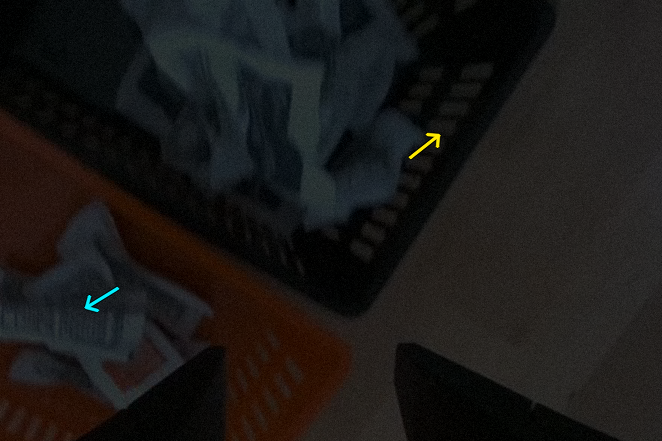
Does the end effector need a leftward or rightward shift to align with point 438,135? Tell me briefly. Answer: From what I can see, right.
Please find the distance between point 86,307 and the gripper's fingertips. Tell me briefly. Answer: Close to 0.099 meters.
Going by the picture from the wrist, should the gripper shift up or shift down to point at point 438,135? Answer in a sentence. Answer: That's a move up.
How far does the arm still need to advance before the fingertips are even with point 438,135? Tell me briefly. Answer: Still 0.065 meters.
